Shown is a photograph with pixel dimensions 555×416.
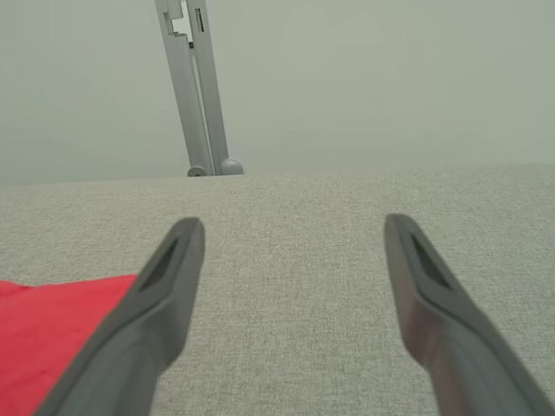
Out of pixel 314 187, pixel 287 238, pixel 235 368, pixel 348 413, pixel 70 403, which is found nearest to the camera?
pixel 70 403

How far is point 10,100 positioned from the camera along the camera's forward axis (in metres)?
0.790

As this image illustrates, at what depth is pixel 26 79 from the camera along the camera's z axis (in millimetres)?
768

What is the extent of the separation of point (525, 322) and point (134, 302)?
27.8cm

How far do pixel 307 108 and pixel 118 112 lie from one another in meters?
0.327

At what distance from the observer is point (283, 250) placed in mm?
367

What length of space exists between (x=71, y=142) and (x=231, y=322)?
654 millimetres

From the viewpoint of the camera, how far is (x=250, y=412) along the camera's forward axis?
24.8cm

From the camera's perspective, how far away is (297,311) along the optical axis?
30.6cm

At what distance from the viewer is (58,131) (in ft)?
2.670

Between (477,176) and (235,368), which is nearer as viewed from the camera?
(235,368)

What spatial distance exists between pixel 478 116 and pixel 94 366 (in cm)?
79.2

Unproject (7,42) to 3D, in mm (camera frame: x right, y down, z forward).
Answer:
(-445, -274, 736)

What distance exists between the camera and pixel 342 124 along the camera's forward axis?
2.559ft

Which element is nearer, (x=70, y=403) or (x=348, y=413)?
(x=70, y=403)

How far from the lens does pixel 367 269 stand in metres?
0.338

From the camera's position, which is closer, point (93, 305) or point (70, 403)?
point (70, 403)

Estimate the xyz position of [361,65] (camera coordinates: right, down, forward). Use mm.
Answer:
(135, -229, 726)

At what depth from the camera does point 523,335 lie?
0.912 feet

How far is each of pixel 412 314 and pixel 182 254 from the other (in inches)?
1.87

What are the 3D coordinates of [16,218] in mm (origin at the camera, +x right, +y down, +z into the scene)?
(-260, 11, 450)

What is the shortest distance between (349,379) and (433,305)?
0.639ft

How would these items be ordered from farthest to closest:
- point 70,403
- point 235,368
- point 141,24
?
point 141,24 → point 235,368 → point 70,403
